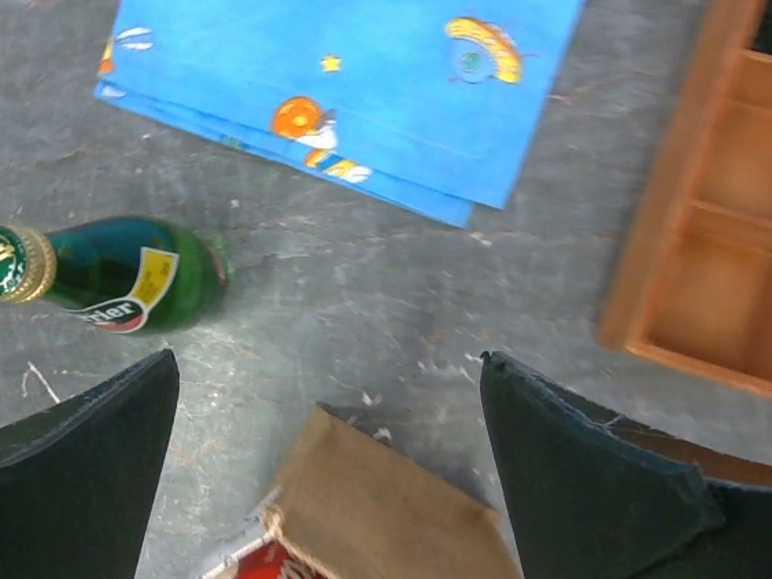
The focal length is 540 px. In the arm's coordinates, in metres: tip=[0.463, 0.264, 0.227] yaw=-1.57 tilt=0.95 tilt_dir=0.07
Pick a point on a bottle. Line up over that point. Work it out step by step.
Bottle: pixel (130, 273)
Spot straight below the gripper: (359, 351)
Offset right in the image: about -0.097 m
Offset up in the image: about 0.037 m
Image right, in the arm's axes = (cos(yaw), sin(yaw)) = (cos(-1.57), sin(-1.57)) = (0.001, -1.000)
Image up, in the arm's axes = (-sin(yaw), cos(yaw)) = (1.000, 0.001)
Move = offset right * image right + offset up * image up = -0.097 * (0.001, -1.000) + 0.037 * (1.000, 0.001) = (0.037, 0.097) m
New position = tip + move = (0.463, 0.264) + (0.037, 0.097) = (0.500, 0.361) m
Distance to move = sqrt(0.037^2 + 0.097^2) = 0.104 m
Lined up to begin with (within 0.02 m)? 0.104 >= 0.02, so no
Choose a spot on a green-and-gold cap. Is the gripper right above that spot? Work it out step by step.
Green-and-gold cap: pixel (8, 260)
Spot straight below the gripper: (359, 351)
Offset right in the image: about -0.110 m
Offset up in the image: about 0.035 m
Image right, in the arm's axes = (cos(yaw), sin(yaw)) = (cos(-1.57), sin(-1.57)) = (0.001, -1.000)
Image up, in the arm's axes = (-sin(yaw), cos(yaw)) = (1.000, 0.001)
Move = offset right * image right + offset up * image up = -0.110 * (0.001, -1.000) + 0.035 * (1.000, 0.001) = (0.035, 0.110) m
New position = tip + move = (0.463, 0.264) + (0.035, 0.110) = (0.498, 0.374) m
Distance to move = sqrt(0.035^2 + 0.110^2) = 0.115 m
Lined up (within 0.02 m)? 0.115 >= 0.02, so no
